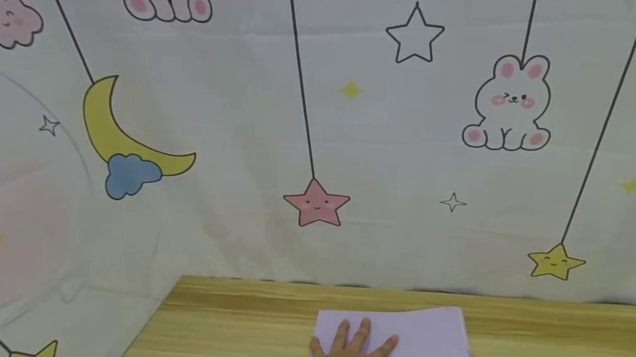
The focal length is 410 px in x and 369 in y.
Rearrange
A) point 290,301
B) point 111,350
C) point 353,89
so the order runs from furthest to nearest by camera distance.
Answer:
point 290,301 → point 111,350 → point 353,89

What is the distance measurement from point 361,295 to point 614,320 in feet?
1.423

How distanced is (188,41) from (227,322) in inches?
18.84

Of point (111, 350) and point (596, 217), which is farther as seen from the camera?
point (111, 350)

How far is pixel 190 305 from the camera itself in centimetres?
72.7

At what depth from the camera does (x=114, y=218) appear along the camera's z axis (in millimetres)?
640

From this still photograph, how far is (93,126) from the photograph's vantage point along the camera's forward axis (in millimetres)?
614

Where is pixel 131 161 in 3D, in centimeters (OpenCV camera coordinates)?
(-28.3, -2.5, 67.2)

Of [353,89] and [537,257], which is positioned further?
[537,257]

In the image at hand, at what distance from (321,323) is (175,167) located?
364 millimetres

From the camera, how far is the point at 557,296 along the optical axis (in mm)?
656

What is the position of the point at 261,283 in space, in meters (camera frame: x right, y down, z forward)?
(-0.106, 0.223, 0.773)

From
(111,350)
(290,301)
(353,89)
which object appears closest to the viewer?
(353,89)

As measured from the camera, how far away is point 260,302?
2.379 ft

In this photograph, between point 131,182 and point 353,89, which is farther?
point 131,182

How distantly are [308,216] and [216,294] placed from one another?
9.93 inches

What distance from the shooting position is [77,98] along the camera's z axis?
0.588 meters

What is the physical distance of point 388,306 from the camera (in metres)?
0.682

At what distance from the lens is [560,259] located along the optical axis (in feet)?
2.031

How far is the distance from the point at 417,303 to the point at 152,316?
0.459m

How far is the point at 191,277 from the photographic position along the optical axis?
795 mm

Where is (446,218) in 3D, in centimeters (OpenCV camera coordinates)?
(20.9, 7.1, 63.8)

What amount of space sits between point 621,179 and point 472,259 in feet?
0.869
